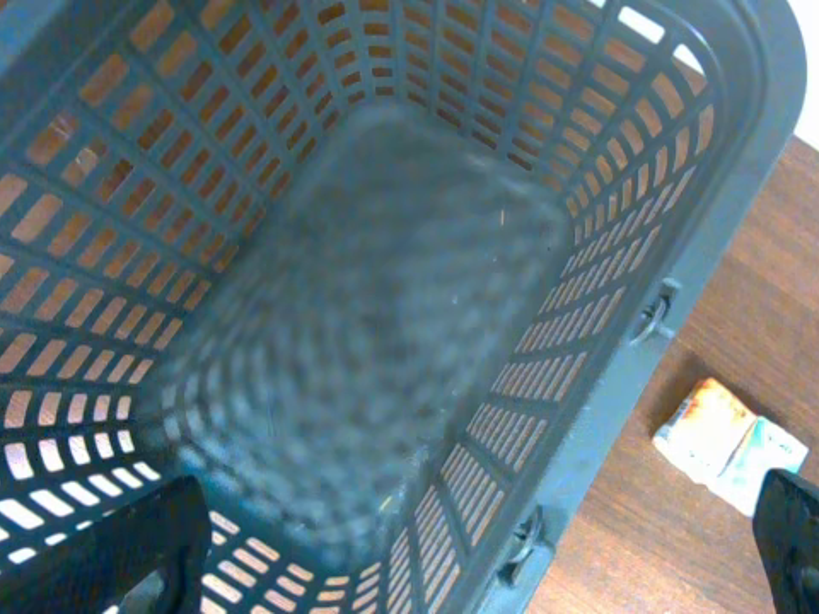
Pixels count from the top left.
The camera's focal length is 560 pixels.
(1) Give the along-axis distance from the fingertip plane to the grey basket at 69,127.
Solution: 21 centimetres
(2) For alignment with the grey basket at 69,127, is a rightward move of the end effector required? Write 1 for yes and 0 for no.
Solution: 0
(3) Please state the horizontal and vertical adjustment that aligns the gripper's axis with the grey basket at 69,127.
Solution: 21 centimetres to the left, 3 centimetres up
